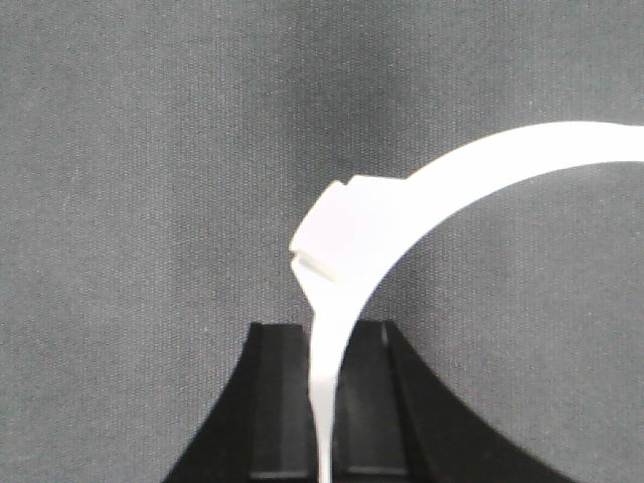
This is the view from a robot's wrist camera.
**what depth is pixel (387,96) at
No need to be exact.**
27 cm

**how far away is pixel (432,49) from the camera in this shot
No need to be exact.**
27 cm

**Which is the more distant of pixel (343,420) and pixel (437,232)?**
pixel (437,232)

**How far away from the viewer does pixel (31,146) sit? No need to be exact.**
28 cm

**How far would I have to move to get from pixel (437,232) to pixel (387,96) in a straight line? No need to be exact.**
8 cm

